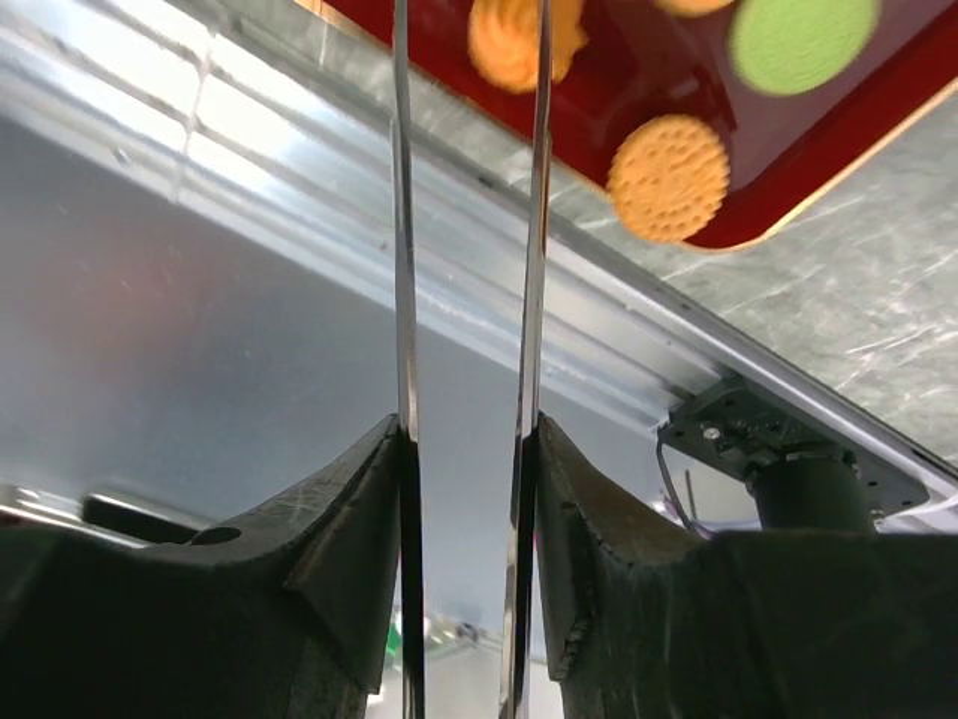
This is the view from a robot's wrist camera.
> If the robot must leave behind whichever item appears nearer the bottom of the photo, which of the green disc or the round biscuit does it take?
the green disc
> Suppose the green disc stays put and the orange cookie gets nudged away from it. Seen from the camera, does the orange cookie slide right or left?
left
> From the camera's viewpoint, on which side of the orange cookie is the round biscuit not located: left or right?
left
